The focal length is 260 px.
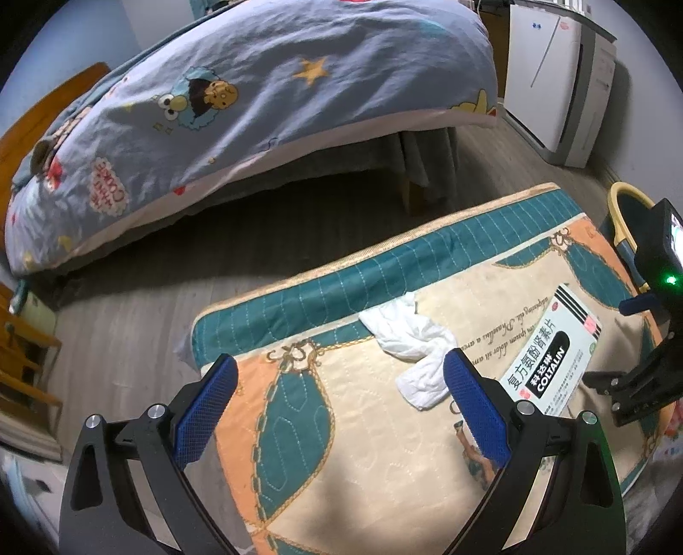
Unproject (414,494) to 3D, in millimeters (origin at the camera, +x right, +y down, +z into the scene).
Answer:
(56, 163, 147)

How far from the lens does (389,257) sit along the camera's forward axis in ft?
0.827

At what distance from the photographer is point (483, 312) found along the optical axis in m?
0.216

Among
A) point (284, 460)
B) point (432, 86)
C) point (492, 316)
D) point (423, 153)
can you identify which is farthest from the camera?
point (423, 153)

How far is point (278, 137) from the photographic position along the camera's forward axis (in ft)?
1.139

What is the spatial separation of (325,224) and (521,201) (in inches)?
17.15

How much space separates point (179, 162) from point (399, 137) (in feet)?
1.306

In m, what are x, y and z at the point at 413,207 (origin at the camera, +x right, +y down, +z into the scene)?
(0.163, -0.170, 0.570)

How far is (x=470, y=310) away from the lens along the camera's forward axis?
0.719 ft

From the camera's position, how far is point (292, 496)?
158mm

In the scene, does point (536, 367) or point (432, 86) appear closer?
point (536, 367)

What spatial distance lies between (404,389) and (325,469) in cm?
9.2

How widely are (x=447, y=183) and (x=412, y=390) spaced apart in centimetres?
45.3

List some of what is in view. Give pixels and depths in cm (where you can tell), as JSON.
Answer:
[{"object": "tissue", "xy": [416, 346], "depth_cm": 20.2}, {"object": "box", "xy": [550, 354], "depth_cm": 16.4}, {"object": "blue cartoon duvet", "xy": [255, 94], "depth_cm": 31.1}, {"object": "white appliance", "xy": [559, 72]}]

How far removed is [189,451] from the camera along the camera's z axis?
0.198 feet

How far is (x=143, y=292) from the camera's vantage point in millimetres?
613

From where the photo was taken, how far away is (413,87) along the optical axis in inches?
10.58

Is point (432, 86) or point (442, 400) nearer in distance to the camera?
point (442, 400)
